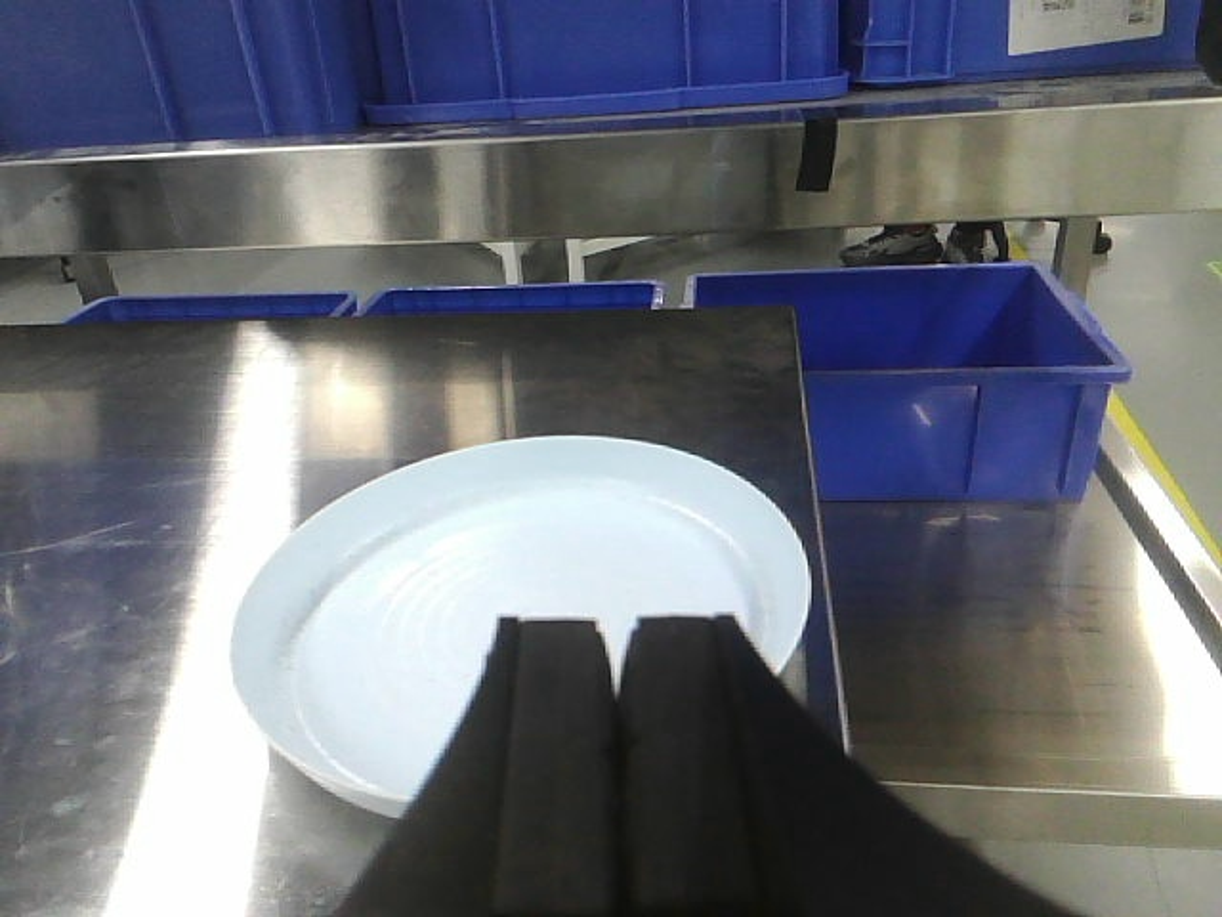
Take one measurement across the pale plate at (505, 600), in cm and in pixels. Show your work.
Real span ≈ 18.1 cm
Edges: (244, 701), (766, 500)
Apparent span = √((766 - 244)² + (701 - 500)²) = 559 px
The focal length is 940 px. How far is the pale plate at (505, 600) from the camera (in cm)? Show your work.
Distance = focal length × real span / apparent span = 940 × 18.1 / 559 = 30.4 cm
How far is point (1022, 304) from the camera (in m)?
1.216
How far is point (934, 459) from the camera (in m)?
1.059
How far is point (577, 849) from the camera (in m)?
0.076
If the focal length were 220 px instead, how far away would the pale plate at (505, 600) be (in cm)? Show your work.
Distance = focal length × real span / apparent span = 220 × 18.1 / 559 = 7.1 cm
